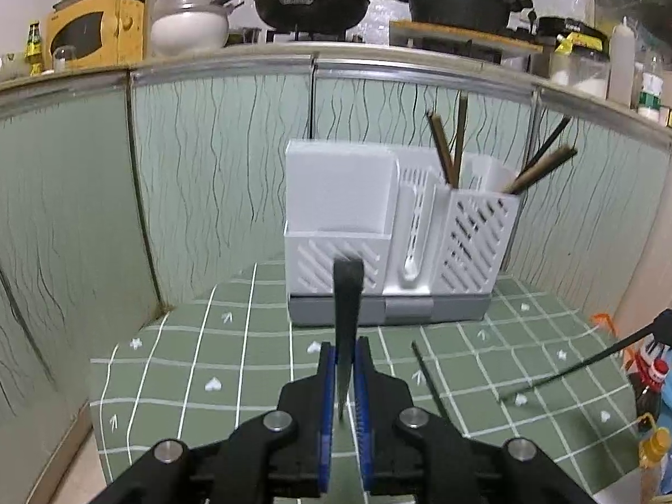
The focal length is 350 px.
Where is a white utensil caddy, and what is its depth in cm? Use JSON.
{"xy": [431, 245], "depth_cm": 34.9}
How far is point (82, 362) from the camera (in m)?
0.605
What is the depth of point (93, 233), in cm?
62.7
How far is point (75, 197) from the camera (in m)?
0.550
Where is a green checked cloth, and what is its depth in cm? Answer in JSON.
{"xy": [214, 363], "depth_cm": 31.7}
